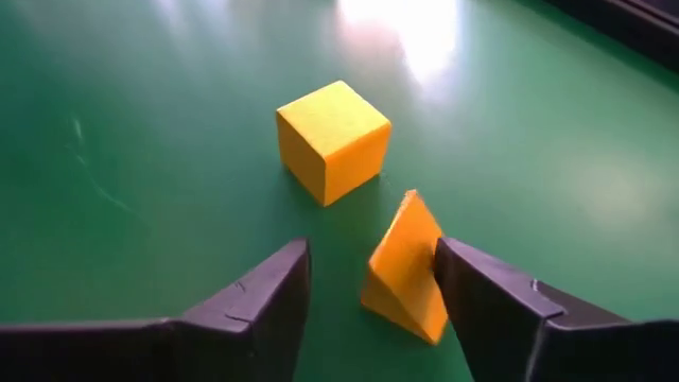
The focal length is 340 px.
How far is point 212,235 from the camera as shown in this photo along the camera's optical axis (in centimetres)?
12.9

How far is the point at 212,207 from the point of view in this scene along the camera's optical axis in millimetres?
135

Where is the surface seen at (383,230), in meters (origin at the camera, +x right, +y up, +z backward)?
(0.014, -0.015, -0.135)

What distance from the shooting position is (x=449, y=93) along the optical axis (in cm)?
18.7

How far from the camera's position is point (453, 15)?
236 mm

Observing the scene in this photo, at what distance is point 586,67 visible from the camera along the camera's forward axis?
0.213 meters

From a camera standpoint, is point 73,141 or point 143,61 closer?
point 73,141

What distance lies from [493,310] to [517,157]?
11.0cm

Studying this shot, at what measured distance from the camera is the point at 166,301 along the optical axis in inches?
4.47

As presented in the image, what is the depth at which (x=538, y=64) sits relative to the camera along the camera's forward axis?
210mm

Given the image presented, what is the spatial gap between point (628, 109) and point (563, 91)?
3.5cm

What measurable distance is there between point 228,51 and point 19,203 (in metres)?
0.119

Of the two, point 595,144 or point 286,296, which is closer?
point 286,296

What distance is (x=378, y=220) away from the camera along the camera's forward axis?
5.43 inches

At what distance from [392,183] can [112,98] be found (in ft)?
0.456

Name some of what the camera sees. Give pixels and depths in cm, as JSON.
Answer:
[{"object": "smaller orange-yellow block", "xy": [404, 264], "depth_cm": 10.6}]

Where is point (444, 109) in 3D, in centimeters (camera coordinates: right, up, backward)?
(5.0, 4.3, -17.9)

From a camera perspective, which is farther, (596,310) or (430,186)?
(430,186)
